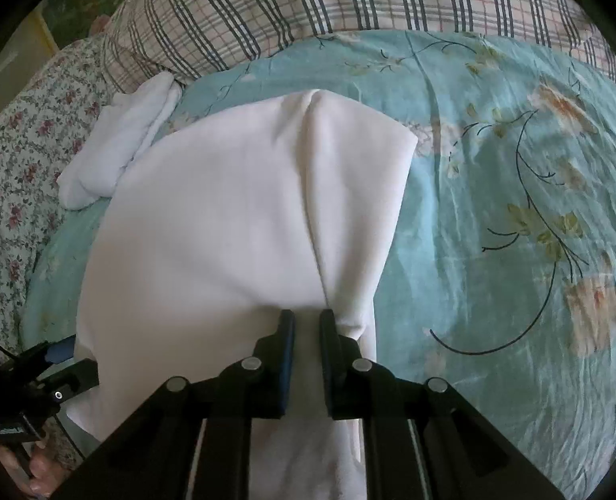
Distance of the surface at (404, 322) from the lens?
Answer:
around 124 millimetres
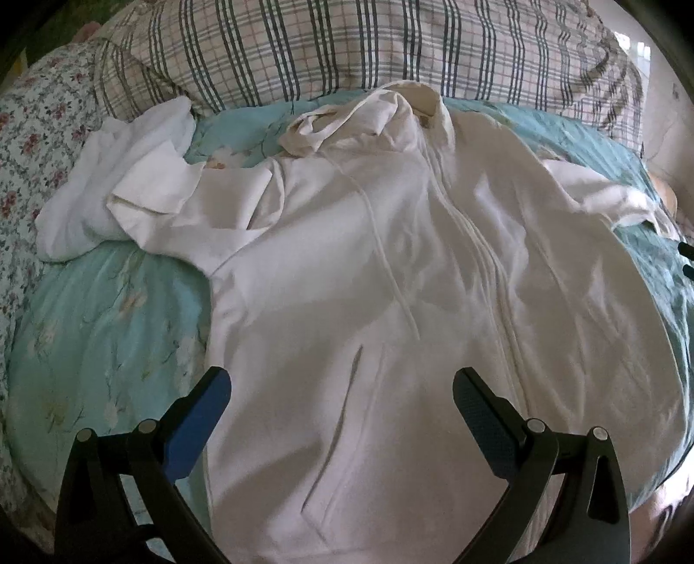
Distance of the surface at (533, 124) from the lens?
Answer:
around 357 millimetres
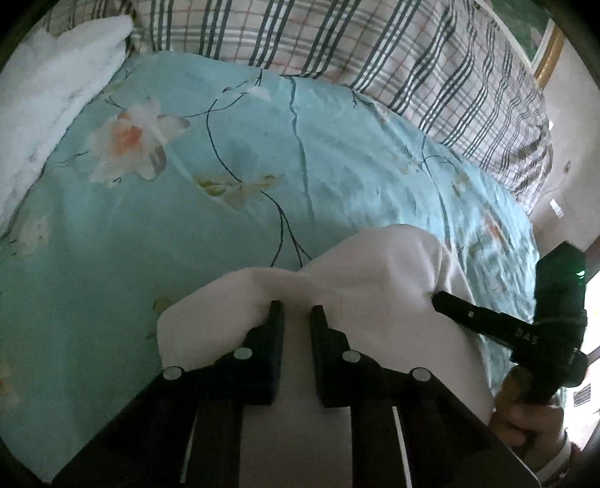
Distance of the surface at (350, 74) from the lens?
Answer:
around 261 millimetres
